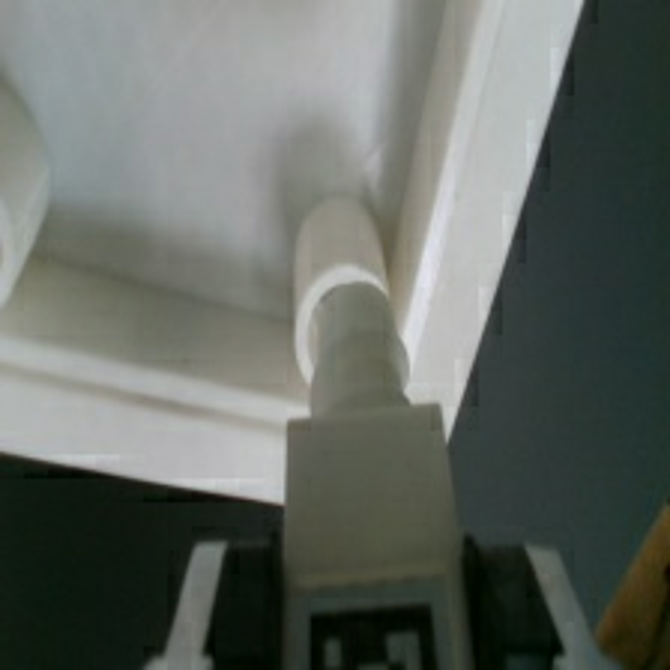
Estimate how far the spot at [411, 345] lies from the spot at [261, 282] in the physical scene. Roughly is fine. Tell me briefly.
They're about 6 centimeters apart.
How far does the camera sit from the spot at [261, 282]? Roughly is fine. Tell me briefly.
Depth: 17 centimeters.
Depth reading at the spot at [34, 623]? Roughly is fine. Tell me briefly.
Roughly 23 centimeters from the viewpoint.
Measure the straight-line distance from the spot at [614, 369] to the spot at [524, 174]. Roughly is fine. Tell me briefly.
They're about 10 centimeters apart.
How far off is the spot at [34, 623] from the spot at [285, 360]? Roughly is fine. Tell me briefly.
Roughly 16 centimeters in a straight line.
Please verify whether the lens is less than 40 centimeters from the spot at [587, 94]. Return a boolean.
true
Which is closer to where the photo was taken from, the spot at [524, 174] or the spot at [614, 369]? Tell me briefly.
The spot at [524, 174] is closest.
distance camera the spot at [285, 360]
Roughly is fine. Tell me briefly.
17 centimeters.
